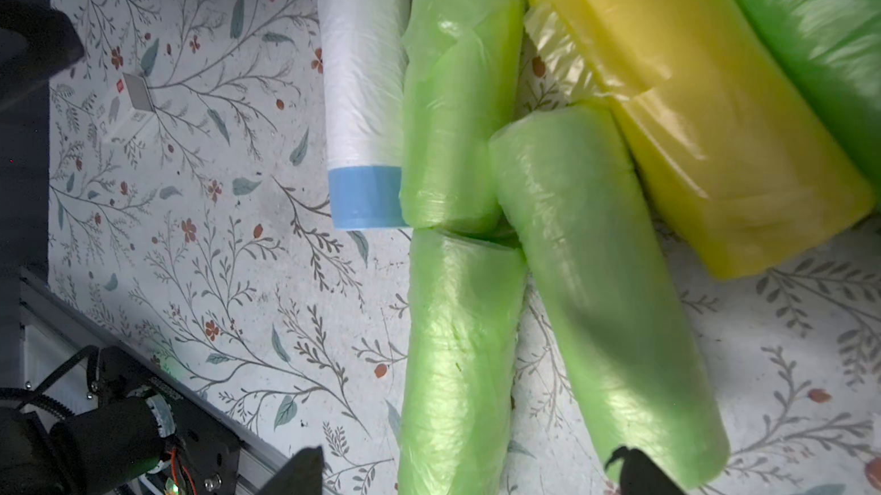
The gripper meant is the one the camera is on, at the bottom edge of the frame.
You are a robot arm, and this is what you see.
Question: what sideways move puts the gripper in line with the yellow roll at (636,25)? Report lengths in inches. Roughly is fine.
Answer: Lining my fingers up with the yellow roll at (636,25) takes a sideways move of 2 inches to the right.

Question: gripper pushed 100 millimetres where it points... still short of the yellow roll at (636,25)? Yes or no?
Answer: no

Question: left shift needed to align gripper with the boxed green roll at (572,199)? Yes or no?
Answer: no

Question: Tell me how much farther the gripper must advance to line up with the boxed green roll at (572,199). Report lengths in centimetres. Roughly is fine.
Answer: Ignoring sideways offset, the boxed green roll at (572,199) is ahead of the fingertips along the gripper's axis by 7 centimetres.

